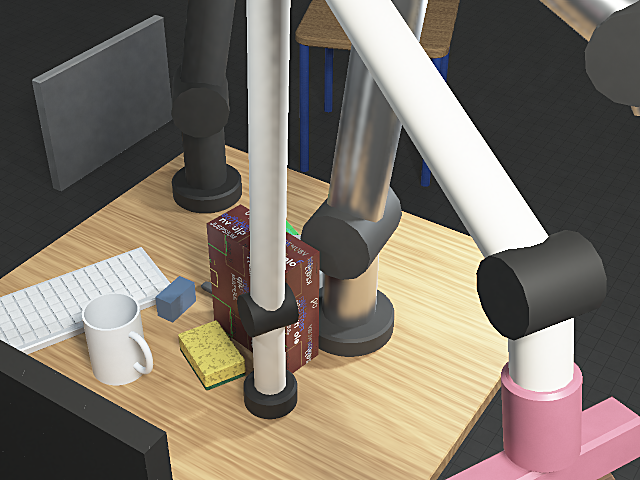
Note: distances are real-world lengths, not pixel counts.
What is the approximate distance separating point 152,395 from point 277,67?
1.828 feet

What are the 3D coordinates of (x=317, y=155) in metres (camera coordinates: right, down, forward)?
(-0.008, -0.271, 3.025)

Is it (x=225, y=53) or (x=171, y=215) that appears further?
(x=171, y=215)

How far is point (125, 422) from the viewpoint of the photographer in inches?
22.55

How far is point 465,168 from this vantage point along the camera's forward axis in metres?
0.625

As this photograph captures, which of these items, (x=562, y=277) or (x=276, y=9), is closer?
(x=562, y=277)

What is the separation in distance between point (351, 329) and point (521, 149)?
1.868m

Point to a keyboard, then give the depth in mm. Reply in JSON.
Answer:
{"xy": [67, 295], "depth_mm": 1430}

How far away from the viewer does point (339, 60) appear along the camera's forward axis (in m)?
3.552

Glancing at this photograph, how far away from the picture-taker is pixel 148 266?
1.487m

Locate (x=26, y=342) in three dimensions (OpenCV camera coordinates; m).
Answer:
(-0.420, 0.147, 1.351)

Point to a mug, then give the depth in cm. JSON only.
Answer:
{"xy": [116, 345], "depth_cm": 126.2}

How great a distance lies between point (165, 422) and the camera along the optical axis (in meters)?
1.254

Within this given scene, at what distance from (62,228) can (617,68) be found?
203.5 centimetres

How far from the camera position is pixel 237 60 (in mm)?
3545

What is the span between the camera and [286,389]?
125.6 cm

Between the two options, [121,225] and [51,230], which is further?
[51,230]

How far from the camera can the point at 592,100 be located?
130.91 inches

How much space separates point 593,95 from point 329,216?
2386 millimetres
